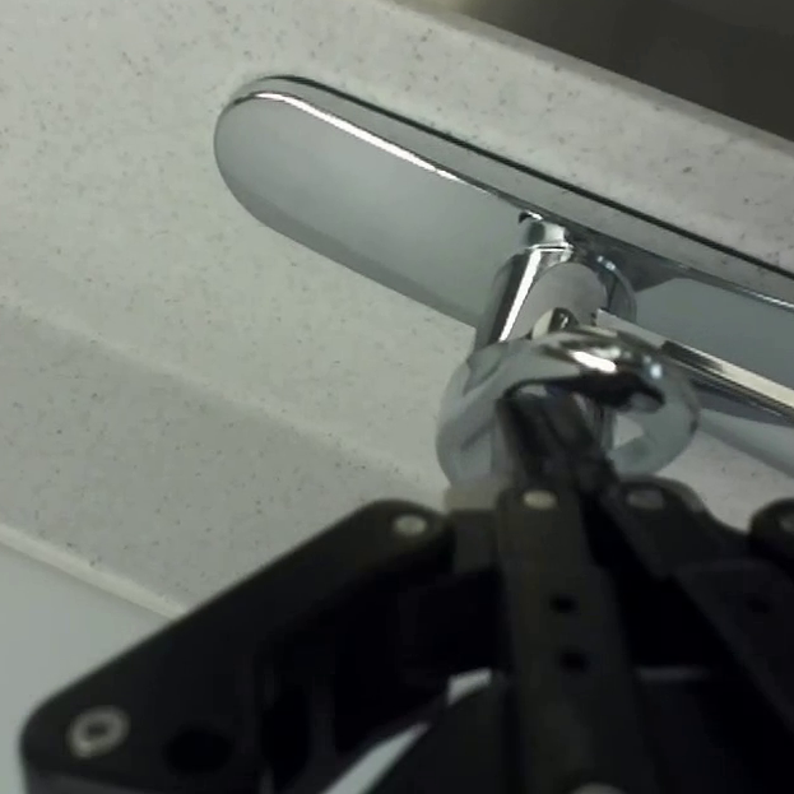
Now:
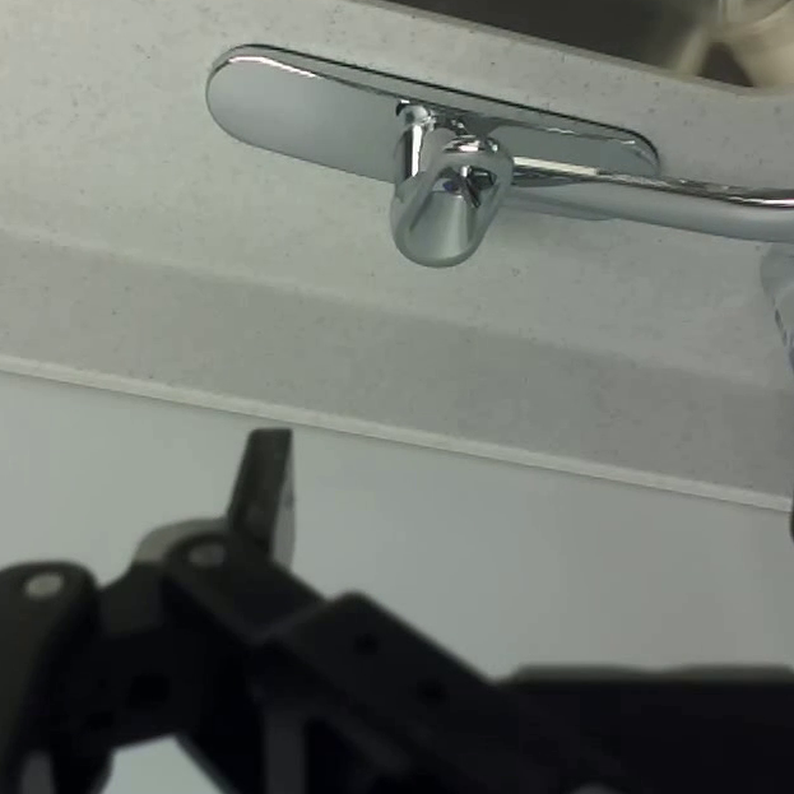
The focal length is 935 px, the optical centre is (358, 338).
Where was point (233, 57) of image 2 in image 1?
[257, 93]
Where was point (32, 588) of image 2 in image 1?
on the gripper
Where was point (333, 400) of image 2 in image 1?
hidden
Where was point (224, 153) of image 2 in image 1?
[245, 235]
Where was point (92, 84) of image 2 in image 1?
[64, 103]
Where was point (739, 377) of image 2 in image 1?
out of view
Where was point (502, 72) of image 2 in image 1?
[703, 186]
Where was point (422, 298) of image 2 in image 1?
hidden
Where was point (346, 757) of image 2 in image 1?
on the gripper
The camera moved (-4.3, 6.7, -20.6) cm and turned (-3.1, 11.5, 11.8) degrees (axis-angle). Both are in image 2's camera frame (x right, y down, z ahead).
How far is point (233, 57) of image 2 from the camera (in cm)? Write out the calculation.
In image 1: (257, 93)
Lens distortion: small
With the camera's turn undone = (257, 93) rotated by (3.1, -11.5, -11.8) degrees = (1, 73)
Shift in x = 1 - 233 = -232 px
Pixels from centre = 1 - 358 = -357 px
Depth = (focal length × move right - pixels from centre × move ahead) / shift = (935 × (-4.3) - (-357) × (-20.6)) / (-232) = (-4020.5 - 7354.2) / (-232) = -11374.7 / (-232) = 49.0 cm
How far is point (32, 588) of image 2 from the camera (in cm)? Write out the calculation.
In image 1: it moves with the camera, so can't triangulate
Depth by eye ≈ 10.6 cm
